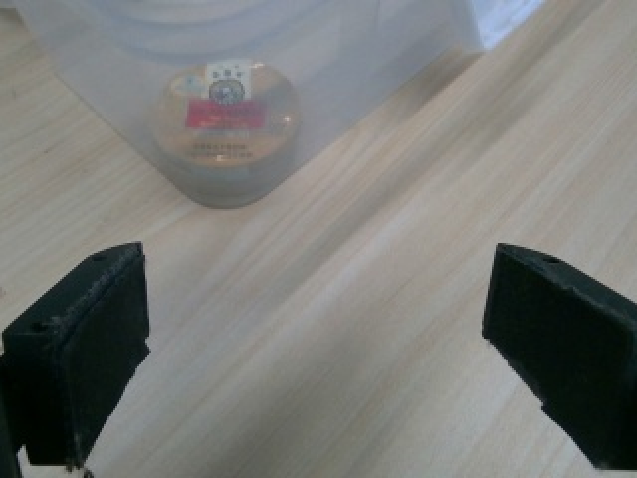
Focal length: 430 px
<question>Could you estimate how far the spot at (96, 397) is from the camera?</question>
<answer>~6.9 centimetres.</answer>
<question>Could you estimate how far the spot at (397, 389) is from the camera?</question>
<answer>~17.4 centimetres.</answer>
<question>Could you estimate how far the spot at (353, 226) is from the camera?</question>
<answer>~20.8 centimetres.</answer>
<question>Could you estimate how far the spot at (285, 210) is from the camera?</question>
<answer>~21.0 centimetres.</answer>
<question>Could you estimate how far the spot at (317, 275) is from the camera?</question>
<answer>~19.5 centimetres.</answer>
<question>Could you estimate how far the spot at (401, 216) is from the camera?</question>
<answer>~21.2 centimetres.</answer>
